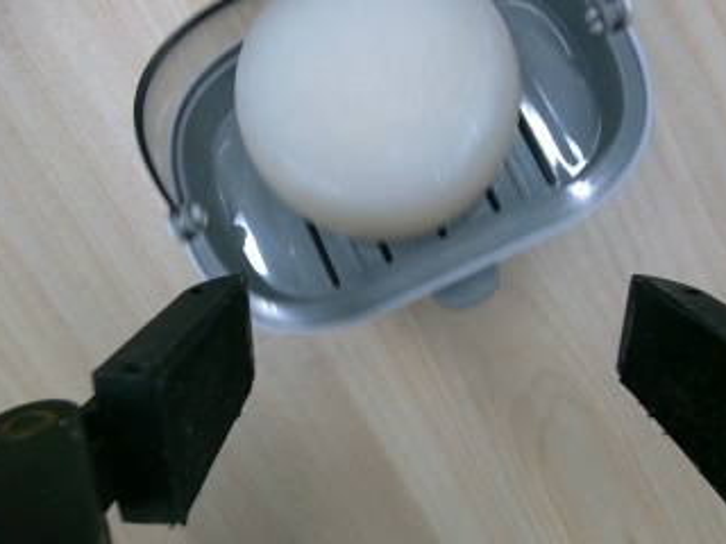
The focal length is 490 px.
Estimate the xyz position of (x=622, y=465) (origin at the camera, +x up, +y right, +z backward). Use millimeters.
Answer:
(-78, 104, -190)

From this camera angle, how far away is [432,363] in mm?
186

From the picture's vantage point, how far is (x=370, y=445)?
0.633 feet

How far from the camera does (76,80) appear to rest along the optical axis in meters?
0.177

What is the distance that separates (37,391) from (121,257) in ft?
0.212

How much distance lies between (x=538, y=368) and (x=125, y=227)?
16.3 centimetres

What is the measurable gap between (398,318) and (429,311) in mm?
12

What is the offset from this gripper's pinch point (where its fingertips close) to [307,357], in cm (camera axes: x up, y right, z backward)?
(-2.4, -3.7, -7.7)

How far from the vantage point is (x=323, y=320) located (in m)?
0.143

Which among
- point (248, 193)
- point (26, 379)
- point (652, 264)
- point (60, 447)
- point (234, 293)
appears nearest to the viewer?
point (60, 447)

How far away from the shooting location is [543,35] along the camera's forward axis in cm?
15.2

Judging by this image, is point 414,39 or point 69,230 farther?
point 69,230

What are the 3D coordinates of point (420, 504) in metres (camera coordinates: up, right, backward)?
(-0.094, 0.024, -0.197)

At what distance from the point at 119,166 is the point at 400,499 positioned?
16.6 centimetres

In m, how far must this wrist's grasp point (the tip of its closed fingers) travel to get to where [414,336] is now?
0.075

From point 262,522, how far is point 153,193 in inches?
5.35

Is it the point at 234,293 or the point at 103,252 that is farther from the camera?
the point at 103,252

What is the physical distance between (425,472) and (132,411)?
15.3 cm

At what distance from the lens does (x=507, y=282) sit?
0.180 m

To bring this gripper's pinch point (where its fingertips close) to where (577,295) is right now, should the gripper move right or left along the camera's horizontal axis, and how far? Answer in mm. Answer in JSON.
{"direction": "right", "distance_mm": 64}

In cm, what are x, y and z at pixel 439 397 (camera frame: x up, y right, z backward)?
(-4.9, 3.0, -18.9)

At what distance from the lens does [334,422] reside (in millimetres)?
192

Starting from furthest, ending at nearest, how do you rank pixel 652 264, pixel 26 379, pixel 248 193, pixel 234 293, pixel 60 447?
1. pixel 26 379
2. pixel 652 264
3. pixel 248 193
4. pixel 234 293
5. pixel 60 447

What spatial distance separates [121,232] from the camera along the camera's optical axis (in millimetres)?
185

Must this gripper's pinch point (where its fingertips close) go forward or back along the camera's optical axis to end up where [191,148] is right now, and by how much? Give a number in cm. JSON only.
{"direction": "forward", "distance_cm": 3.5}

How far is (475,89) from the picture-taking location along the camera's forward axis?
0.106 meters

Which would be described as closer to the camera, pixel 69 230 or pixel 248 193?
pixel 248 193
